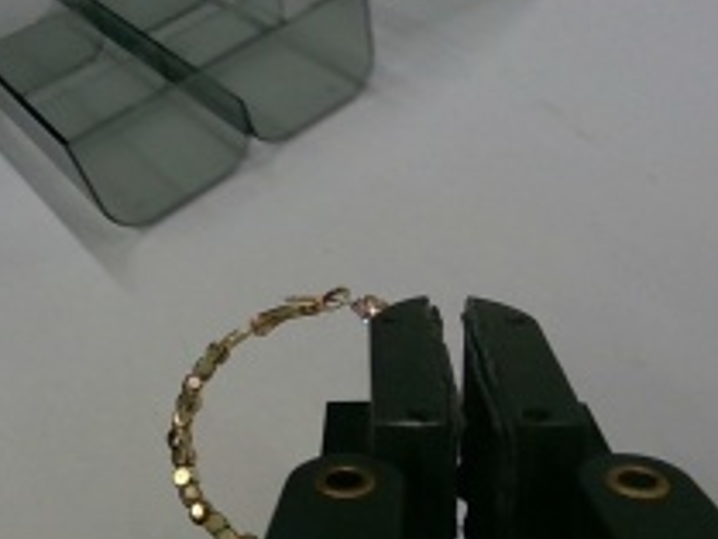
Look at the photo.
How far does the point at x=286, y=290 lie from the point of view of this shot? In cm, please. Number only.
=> 23.8
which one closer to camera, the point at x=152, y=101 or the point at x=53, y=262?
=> point at x=53, y=262
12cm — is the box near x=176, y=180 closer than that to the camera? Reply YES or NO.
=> NO.
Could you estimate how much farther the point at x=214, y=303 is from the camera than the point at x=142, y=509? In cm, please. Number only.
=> 4.5
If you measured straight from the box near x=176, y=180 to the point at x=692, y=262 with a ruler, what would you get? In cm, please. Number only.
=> 17.8
